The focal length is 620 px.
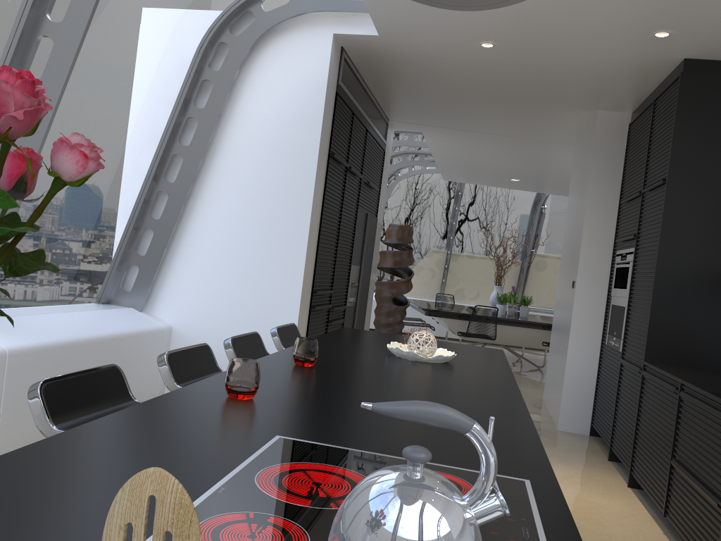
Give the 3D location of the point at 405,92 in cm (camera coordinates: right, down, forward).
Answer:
(42, -165, 579)

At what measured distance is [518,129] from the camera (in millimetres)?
6678

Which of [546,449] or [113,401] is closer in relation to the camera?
[113,401]

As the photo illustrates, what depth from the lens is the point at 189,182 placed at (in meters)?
4.63

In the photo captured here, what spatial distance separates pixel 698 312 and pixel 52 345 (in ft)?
13.1

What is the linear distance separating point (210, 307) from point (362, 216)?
6.76 ft

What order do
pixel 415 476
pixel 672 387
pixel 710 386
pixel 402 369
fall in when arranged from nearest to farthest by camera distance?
pixel 415 476 → pixel 402 369 → pixel 710 386 → pixel 672 387

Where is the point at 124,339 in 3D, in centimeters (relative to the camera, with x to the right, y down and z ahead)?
(-156, 46, 412)

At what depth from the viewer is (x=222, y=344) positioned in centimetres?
465

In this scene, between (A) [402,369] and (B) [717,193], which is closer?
(A) [402,369]

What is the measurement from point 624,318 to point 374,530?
449 cm

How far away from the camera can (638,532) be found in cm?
341

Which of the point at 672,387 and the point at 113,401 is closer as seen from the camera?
the point at 113,401

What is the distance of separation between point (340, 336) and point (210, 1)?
8.38 ft

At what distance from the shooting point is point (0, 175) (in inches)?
24.9

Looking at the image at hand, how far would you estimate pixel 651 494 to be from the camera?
12.2 feet

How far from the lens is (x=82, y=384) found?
5.96ft

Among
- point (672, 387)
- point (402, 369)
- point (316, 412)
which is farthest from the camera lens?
point (672, 387)

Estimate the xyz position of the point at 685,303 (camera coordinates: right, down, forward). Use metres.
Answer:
(2.16, 0.22, 4.14)

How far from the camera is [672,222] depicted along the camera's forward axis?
13.7ft

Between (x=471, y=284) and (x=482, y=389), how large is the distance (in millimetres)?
10452

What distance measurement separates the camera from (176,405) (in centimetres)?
158

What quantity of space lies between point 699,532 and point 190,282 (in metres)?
3.57
